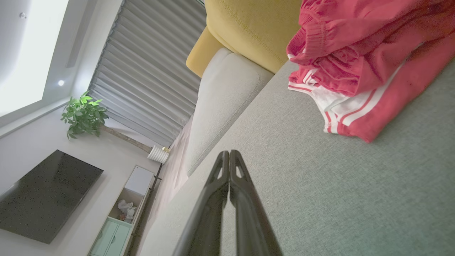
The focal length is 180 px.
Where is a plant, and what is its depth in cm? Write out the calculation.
Location: (84, 113)
Opposite edges: (67, 123), (106, 108)
Size in pixels = sqrt((106 - 67)**2 + (123 - 108)**2) = 42 px
Physical size ~ 69.0 cm
Depth = focal length * physical size / size in pixels = 180 * 69.0 / 42 = 295.7 cm
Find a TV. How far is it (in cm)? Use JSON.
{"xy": [43, 198], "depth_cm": 199.2}
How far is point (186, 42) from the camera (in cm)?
338.4
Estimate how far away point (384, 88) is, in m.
0.158
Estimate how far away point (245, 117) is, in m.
0.422
